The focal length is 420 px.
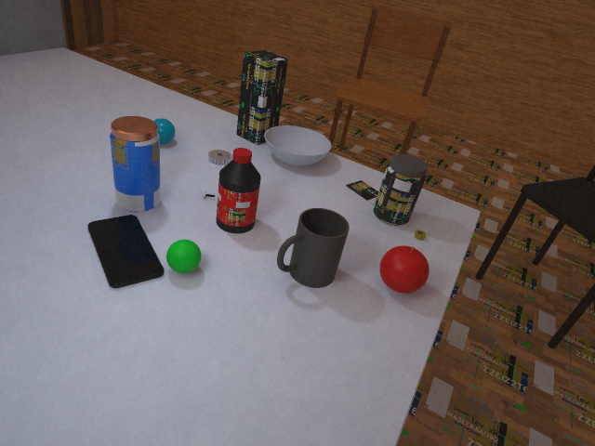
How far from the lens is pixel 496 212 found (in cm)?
236.6

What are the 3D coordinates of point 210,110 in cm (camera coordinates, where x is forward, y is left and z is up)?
(115.6, 23.7, 30.8)

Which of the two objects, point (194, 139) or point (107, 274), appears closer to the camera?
point (107, 274)

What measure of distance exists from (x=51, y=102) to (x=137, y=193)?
0.521 m

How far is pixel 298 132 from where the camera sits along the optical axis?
3.409 ft

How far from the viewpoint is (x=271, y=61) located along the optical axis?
0.923 m

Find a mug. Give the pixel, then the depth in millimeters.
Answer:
(315, 249), 611 millimeters

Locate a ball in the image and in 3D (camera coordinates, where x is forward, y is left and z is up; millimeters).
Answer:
(183,255), at (601, 162, -47)

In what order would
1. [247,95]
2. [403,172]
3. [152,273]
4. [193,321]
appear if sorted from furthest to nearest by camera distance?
[247,95]
[403,172]
[152,273]
[193,321]

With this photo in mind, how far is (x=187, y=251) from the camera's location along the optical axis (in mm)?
604

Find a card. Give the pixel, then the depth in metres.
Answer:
[363, 190], 0.930 metres

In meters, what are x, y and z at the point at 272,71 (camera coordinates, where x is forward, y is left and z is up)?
(0.940, 0.055, 0.338)

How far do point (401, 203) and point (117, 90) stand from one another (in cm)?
84.0

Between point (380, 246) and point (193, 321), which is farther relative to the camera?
point (380, 246)

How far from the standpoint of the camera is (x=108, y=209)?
28.57 inches

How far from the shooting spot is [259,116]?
98.5 centimetres

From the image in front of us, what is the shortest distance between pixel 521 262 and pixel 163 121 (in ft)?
5.824

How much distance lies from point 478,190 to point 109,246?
237.2 centimetres

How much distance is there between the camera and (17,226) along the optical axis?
25.74 inches

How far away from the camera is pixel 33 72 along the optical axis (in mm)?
1159
